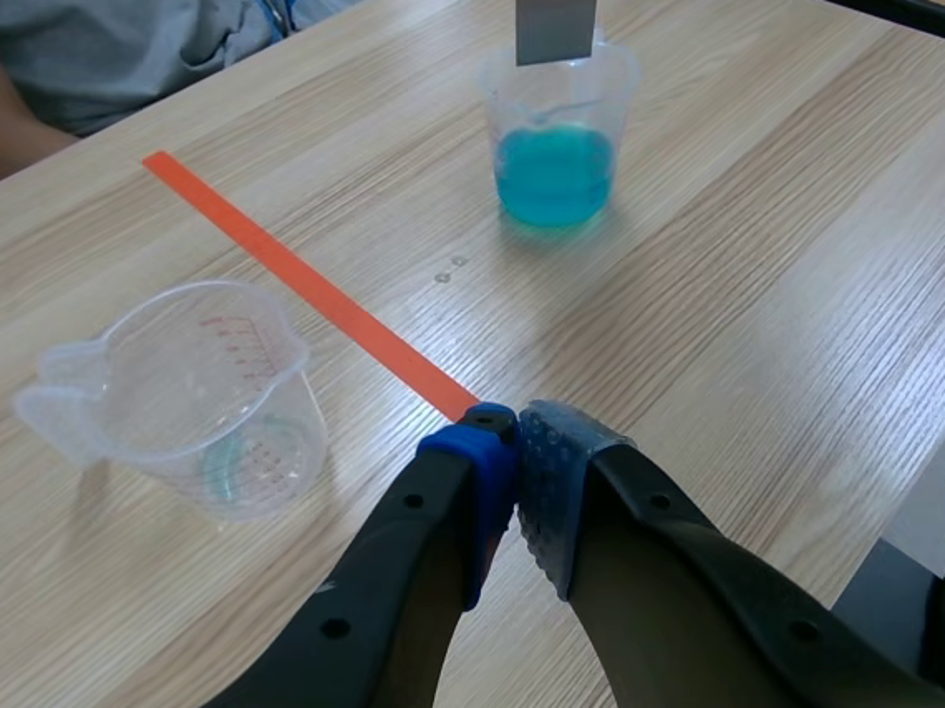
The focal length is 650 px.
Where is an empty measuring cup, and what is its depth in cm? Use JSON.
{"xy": [194, 402], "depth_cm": 34.0}
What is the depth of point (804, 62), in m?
0.528
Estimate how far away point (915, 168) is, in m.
0.449
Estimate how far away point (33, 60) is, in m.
0.671
